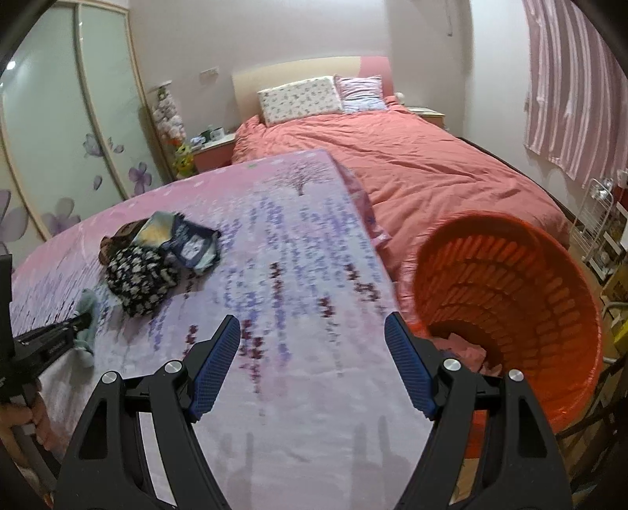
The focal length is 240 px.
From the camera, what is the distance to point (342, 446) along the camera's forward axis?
10.8 centimetres

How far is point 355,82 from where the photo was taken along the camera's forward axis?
1720 mm

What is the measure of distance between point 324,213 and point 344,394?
0.197 metres

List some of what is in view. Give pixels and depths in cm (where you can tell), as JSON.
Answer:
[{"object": "bedside cabinet", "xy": [214, 151], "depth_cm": 173.7}, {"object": "sock", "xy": [88, 306]}, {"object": "orange slatted basket", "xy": [510, 275], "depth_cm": 26.9}, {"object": "coral cover", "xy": [412, 169], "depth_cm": 91.2}, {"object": "wire rack", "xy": [601, 220]}]

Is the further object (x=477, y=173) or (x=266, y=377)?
(x=477, y=173)

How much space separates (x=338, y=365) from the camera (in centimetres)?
14.9

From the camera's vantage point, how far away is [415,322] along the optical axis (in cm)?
16.9

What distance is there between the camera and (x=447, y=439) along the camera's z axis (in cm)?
4.1

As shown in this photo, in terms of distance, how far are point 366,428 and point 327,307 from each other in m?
0.096

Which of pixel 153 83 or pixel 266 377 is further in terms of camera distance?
pixel 153 83

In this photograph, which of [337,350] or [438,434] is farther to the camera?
[337,350]

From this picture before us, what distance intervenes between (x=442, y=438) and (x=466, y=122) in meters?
3.234

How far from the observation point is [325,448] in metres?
0.108

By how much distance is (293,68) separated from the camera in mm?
1613

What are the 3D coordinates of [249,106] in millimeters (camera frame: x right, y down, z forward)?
(-565, -1289, 1754)

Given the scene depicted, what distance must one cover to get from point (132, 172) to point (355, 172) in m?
1.662

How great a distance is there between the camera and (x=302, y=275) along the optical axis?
0.692 ft

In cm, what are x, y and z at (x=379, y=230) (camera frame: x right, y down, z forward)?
(15.2, -6.0, 55.8)
